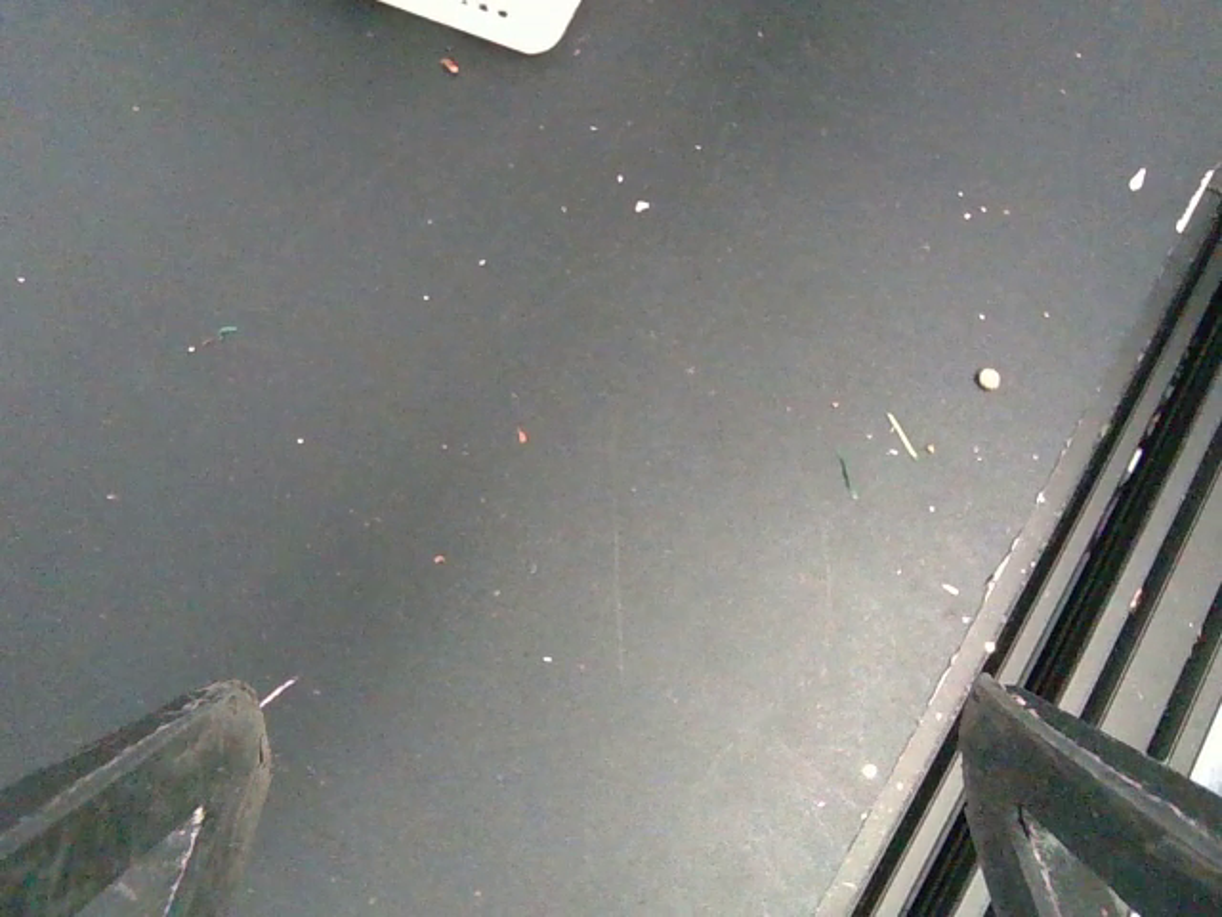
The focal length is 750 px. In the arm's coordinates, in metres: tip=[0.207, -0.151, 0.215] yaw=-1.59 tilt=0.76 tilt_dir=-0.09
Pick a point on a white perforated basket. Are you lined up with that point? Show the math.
White perforated basket: at (527, 27)
Going straight down, the gripper lands at: (586, 710)
Gap right in the image ≈ -0.034 m
Gap up in the image ≈ 0.318 m
Image right, in the arm's axes = (cos(yaw), sin(yaw)) = (cos(-1.59), sin(-1.59)) = (-0.019, -1.000)
Image up, in the arm's axes = (-sin(yaw), cos(yaw)) = (1.000, -0.019)
Move = gap right * image right + gap up * image up = -0.034 * (-0.019, -1.000) + 0.318 * (1.000, -0.019) = (0.319, 0.028) m
Target = tip + move = (0.207, -0.151) + (0.319, 0.028) = (0.526, -0.123) m
Distance to move = sqrt(0.319^2 + 0.028^2) = 0.320 m
Lined up (within 0.02 m)? 0.320 >= 0.02, so no
